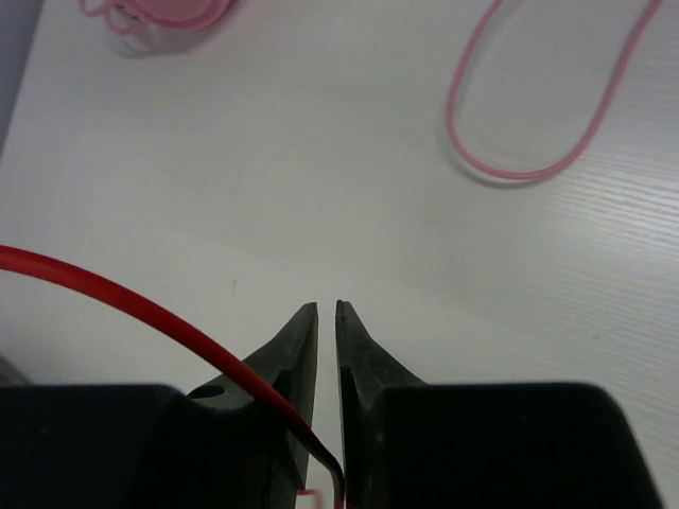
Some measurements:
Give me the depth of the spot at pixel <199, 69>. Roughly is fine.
379 millimeters.

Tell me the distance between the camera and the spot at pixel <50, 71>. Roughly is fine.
499 millimeters.

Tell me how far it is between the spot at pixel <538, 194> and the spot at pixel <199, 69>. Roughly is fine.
310 millimeters.

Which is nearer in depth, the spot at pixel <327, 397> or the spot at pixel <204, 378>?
The spot at pixel <327, 397>.

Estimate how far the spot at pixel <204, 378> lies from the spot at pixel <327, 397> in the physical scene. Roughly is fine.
114 millimeters.

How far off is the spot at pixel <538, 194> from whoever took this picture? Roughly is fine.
238 millimeters.

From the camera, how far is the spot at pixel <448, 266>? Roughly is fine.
257 millimeters.

